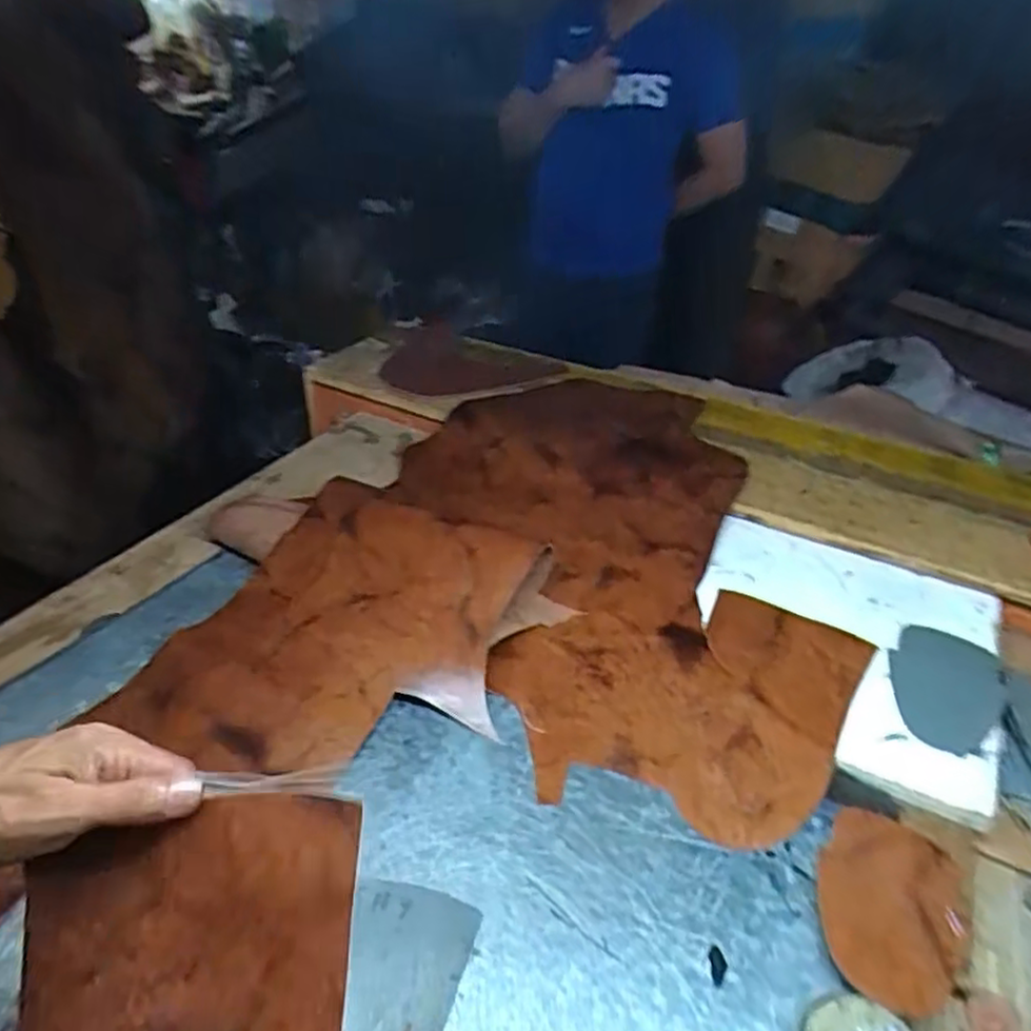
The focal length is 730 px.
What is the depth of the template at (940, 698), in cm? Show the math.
Opposite edges: (944, 632), (944, 752)
True size ~ 11.8 cm
Apparent size = 752 - 632 = 120 px
Depth = focal length * true size / apparent size = 730 * 11.8 / 120 = 71.8 cm
